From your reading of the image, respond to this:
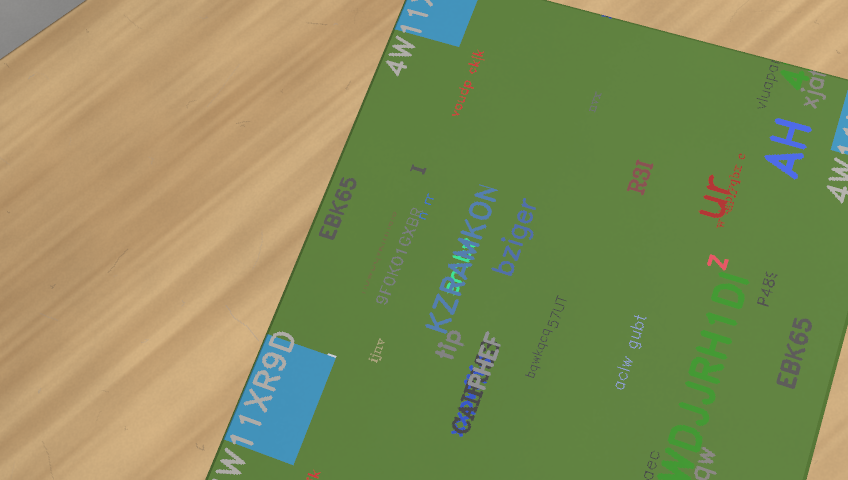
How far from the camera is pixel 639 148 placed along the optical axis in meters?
0.236

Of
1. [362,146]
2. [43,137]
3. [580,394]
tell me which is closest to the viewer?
[580,394]

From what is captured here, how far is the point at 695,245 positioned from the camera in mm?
228

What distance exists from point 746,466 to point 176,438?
0.175 metres

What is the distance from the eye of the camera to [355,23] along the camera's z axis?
0.365 metres

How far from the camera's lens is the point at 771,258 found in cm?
22.5

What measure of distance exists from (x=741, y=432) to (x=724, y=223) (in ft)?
0.139

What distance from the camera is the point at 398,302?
231mm

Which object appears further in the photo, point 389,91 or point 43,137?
point 43,137

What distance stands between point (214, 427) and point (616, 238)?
14.9 centimetres

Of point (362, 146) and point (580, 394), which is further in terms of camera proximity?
point (362, 146)

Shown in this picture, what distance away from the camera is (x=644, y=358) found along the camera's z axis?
0.222 m

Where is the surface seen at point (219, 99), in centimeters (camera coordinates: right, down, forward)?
(-6.5, -4.5, 36.1)

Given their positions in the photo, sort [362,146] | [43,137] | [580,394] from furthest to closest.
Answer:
1. [43,137]
2. [362,146]
3. [580,394]

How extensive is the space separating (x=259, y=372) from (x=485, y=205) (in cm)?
5.8

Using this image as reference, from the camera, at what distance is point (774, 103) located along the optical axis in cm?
23.6

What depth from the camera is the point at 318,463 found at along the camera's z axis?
22.2cm

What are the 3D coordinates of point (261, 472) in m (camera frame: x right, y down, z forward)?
(-0.032, 0.046, 0.223)

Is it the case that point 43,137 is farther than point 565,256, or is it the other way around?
point 43,137

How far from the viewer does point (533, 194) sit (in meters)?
0.235

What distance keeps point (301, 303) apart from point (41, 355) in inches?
5.56

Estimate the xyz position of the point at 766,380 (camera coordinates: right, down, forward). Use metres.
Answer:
(0.066, 0.027, 0.218)

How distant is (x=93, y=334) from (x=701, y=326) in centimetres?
19.4
